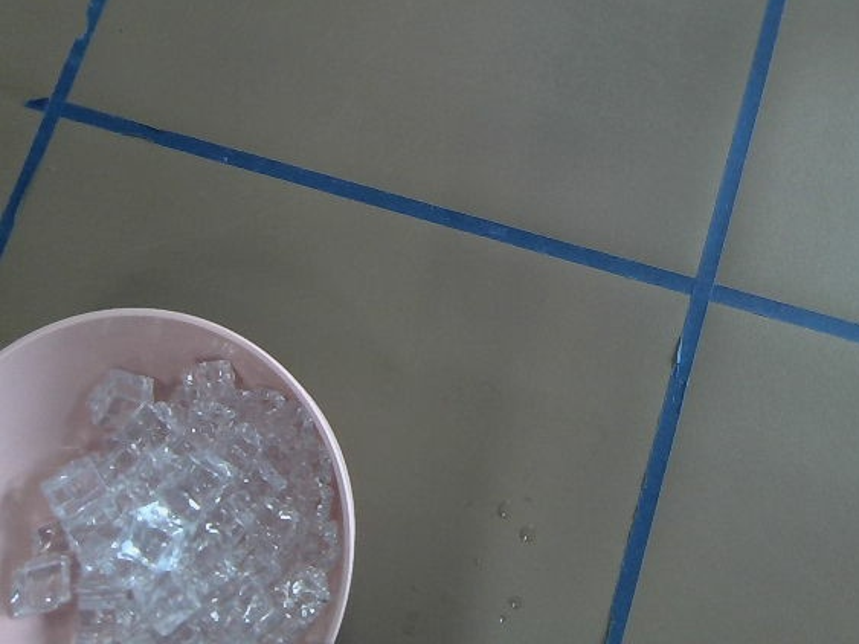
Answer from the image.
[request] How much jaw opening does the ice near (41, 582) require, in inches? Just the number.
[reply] 1.1
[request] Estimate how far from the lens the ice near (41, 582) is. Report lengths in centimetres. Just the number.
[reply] 34.4
